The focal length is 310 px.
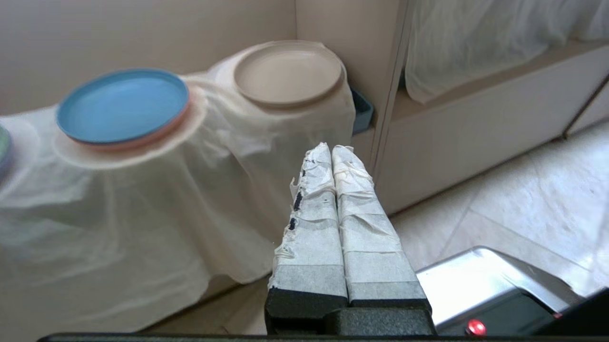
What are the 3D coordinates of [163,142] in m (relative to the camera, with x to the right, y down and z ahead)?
(-0.210, -0.049, 0.455)

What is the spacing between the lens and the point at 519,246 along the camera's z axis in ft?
2.806

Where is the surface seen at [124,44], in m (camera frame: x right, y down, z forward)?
(-0.365, -0.263, 0.616)

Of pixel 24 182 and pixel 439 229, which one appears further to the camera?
pixel 439 229

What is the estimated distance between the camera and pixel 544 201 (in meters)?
0.949

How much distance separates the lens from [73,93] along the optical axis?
497 mm

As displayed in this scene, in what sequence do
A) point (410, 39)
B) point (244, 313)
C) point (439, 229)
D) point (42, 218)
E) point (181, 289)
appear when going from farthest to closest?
point (439, 229) > point (244, 313) > point (410, 39) > point (181, 289) > point (42, 218)

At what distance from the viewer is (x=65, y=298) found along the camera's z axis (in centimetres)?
41.9

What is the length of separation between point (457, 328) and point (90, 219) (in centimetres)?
59.0

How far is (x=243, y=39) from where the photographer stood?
2.359 ft

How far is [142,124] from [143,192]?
0.362 feet

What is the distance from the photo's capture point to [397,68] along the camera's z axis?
1.659ft

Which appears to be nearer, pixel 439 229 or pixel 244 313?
pixel 244 313

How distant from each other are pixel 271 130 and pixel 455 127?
18.00 inches

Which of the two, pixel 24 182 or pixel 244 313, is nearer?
pixel 24 182

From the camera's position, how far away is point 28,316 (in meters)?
0.415

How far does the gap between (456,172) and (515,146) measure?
0.787 feet

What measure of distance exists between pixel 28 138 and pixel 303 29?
1.892 ft

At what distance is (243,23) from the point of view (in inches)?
27.40

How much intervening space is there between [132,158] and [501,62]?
79.4cm

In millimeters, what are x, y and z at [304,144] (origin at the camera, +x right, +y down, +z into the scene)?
(-3, -53, 523)

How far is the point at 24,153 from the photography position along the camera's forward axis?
1.453 feet

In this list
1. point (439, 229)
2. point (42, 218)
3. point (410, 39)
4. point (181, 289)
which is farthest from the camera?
point (439, 229)
